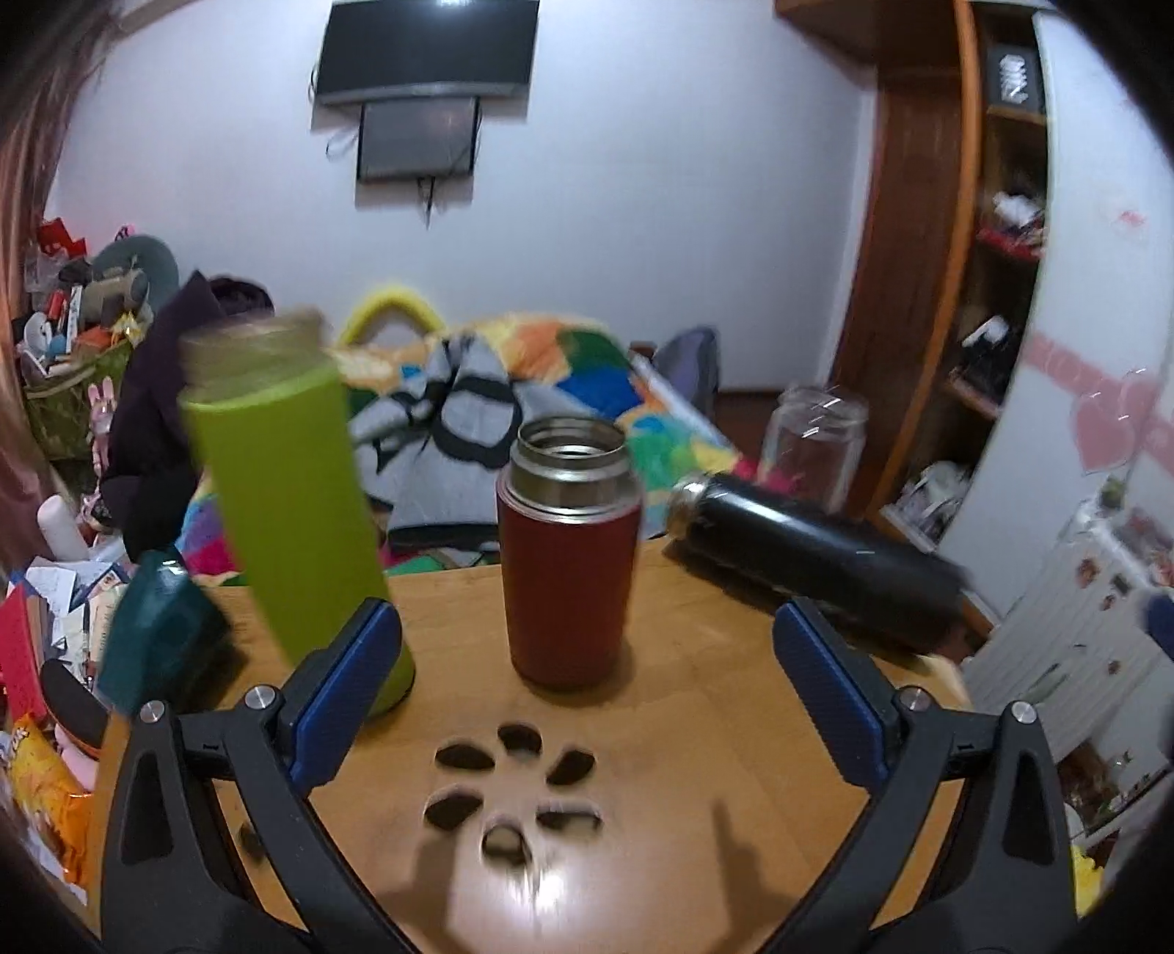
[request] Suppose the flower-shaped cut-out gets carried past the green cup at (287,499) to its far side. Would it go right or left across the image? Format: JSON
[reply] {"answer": "left"}
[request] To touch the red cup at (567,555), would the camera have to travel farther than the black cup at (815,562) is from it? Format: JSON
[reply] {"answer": "no"}
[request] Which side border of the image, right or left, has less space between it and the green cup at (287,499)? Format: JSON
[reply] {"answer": "left"}
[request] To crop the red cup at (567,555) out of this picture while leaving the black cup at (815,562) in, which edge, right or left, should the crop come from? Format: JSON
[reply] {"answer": "left"}
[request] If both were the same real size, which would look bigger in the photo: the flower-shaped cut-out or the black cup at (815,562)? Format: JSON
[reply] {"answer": "the flower-shaped cut-out"}
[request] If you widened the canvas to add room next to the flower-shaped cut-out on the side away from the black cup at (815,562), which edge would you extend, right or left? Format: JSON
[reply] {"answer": "left"}
